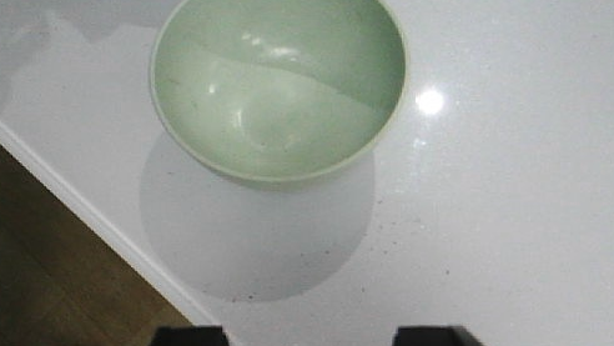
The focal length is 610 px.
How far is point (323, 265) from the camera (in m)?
0.341
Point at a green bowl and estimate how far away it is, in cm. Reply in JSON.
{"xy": [280, 63], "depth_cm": 36.8}
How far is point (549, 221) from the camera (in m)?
0.348
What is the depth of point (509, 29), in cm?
39.8
